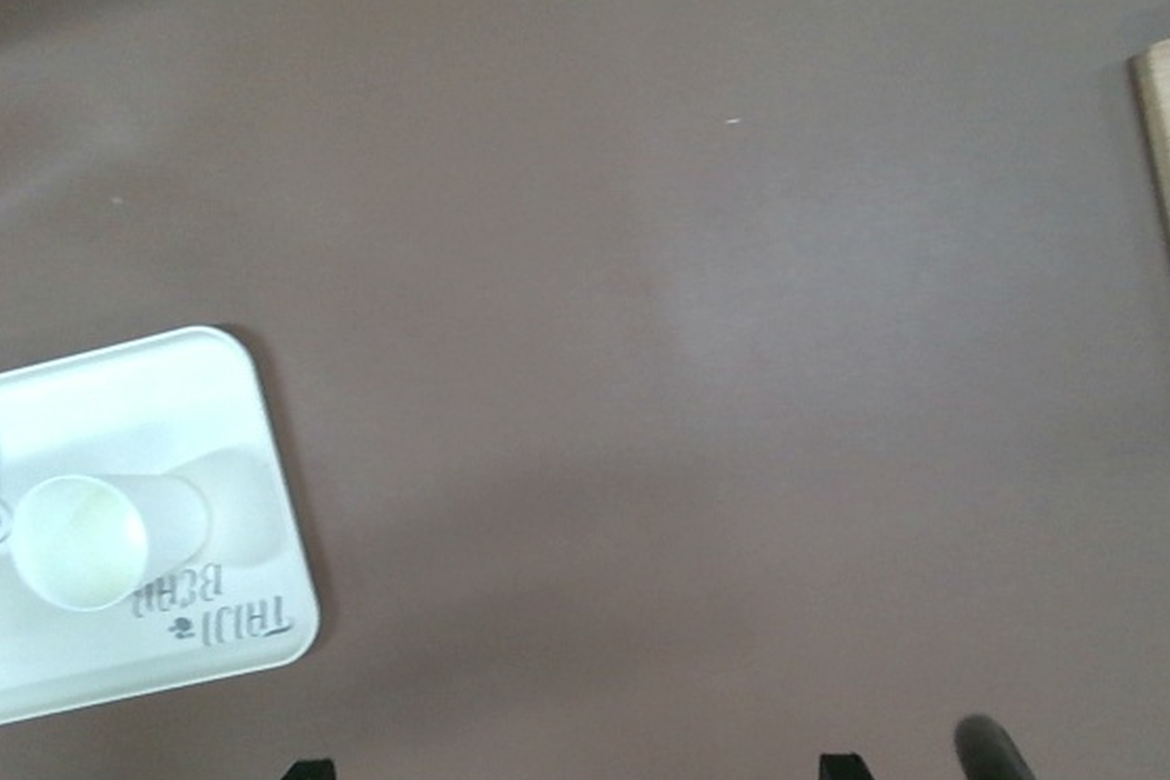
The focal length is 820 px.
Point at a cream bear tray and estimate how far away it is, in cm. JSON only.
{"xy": [169, 403], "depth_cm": 51.3}
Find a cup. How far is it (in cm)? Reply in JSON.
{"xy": [93, 536], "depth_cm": 49.7}
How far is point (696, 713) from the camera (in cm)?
51.9
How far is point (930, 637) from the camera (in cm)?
50.6
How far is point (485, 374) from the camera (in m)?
0.503
